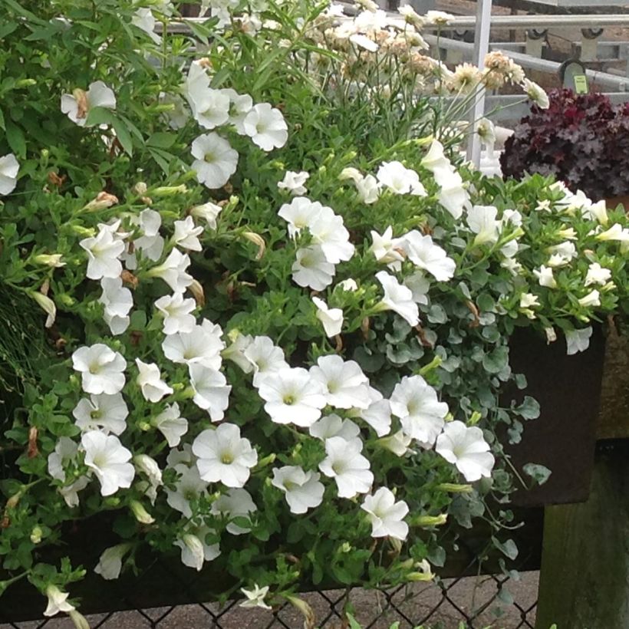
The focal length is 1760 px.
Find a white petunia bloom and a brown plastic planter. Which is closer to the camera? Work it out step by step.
White petunia bloom: pixel (418, 410), depth ~ 164.4 cm
Brown plastic planter: pixel (558, 415), depth ~ 185.4 cm
Depths: 164.4 < 185.4
Answer: white petunia bloom
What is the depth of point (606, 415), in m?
1.932
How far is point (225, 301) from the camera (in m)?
1.702
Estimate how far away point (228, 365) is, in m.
1.622
